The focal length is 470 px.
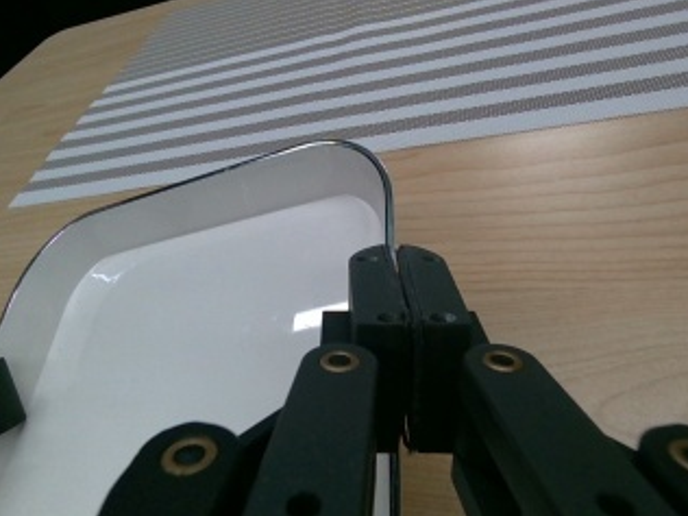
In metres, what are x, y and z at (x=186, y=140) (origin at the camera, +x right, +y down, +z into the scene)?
(-0.102, -0.076, 0.307)

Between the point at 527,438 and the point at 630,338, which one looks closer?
the point at 527,438

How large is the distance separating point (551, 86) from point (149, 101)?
0.289 meters

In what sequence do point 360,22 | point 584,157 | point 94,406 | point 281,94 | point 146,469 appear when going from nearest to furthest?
1. point 146,469
2. point 94,406
3. point 584,157
4. point 281,94
5. point 360,22

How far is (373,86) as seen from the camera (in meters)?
0.282

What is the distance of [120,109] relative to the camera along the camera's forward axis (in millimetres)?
369

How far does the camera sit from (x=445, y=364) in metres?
0.075

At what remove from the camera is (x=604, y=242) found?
167 mm

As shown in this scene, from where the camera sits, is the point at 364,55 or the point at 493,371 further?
the point at 364,55

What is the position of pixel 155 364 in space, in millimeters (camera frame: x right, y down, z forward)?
(-66, 37, 166)

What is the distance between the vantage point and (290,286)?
0.547 ft

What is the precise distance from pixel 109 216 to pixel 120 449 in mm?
92

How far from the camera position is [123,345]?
0.175 m

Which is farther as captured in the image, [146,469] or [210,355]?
[210,355]

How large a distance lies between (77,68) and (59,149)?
163mm

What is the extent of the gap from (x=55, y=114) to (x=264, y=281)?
34.4 cm

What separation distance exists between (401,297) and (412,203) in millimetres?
128

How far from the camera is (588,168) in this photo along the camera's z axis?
19.2 cm

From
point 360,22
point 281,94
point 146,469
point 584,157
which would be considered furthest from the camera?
point 360,22

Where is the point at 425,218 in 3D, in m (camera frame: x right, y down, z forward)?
(0.035, -0.017, 0.200)

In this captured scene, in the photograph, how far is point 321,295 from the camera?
0.530ft

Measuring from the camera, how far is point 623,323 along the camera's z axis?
0.147 m

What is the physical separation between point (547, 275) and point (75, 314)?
0.180 metres
